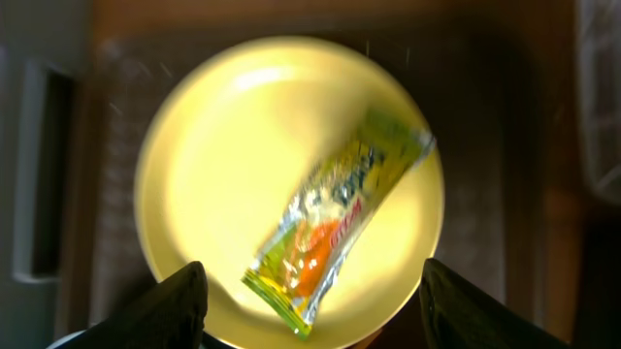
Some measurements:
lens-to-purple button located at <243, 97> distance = Not visible.
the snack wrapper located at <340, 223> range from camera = 7.2 inches.
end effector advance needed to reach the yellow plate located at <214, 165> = 4.7 inches.
